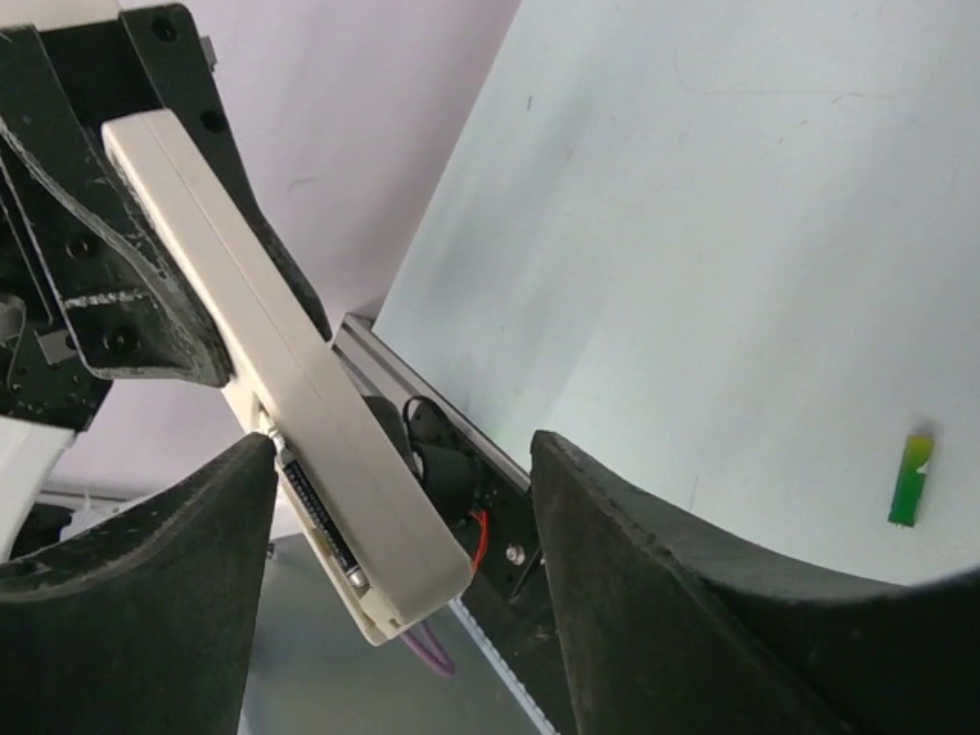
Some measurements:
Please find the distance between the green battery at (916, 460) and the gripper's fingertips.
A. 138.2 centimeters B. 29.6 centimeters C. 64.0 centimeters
B
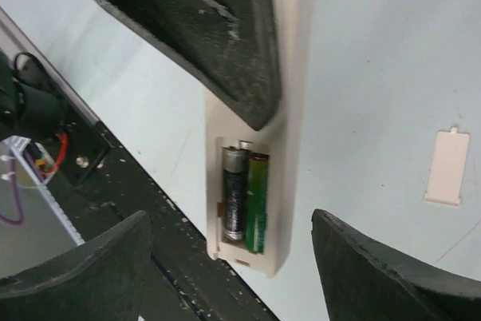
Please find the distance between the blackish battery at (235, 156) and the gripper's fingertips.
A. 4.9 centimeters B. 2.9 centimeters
B
